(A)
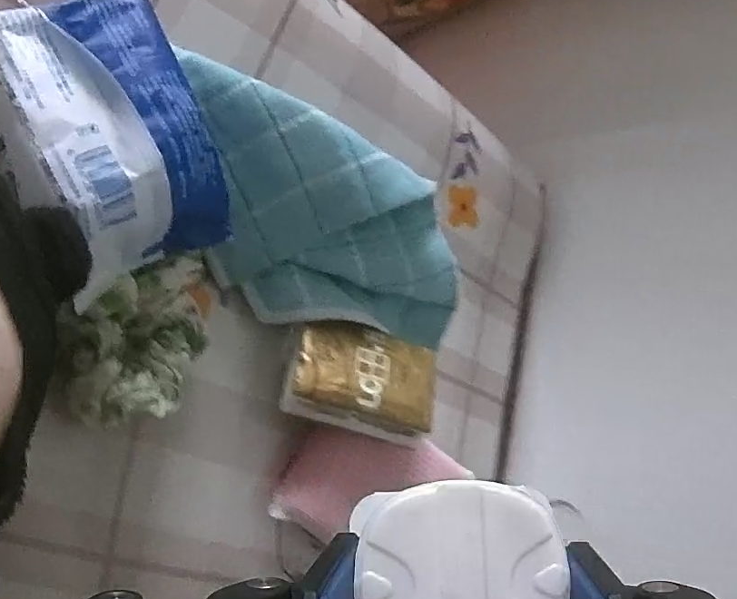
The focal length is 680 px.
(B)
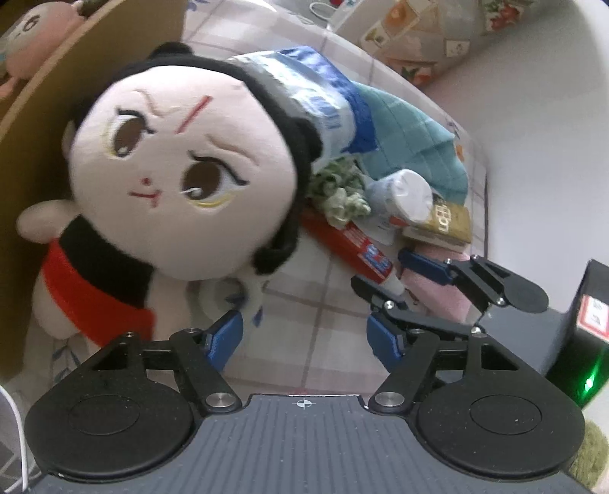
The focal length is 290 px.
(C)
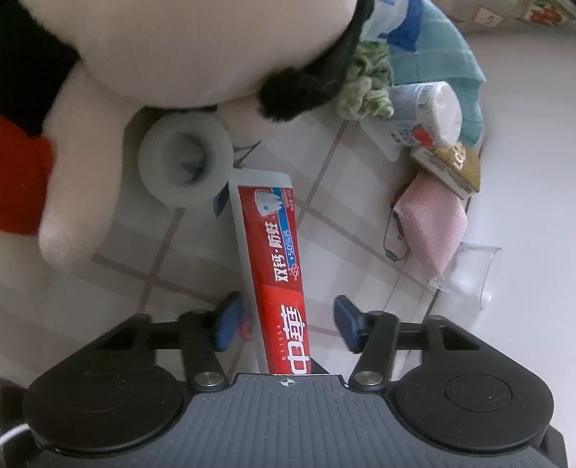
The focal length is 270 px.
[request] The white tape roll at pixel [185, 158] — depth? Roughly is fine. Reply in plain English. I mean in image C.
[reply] 13cm or so.
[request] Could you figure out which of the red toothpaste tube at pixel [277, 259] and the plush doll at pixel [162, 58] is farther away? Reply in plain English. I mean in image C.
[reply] The farther one is the red toothpaste tube.
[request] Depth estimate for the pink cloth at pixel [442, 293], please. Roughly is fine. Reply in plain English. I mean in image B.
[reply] 27cm, roughly.
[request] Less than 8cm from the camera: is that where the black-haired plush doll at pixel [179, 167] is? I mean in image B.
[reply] no
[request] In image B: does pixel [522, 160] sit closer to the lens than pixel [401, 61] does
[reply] yes
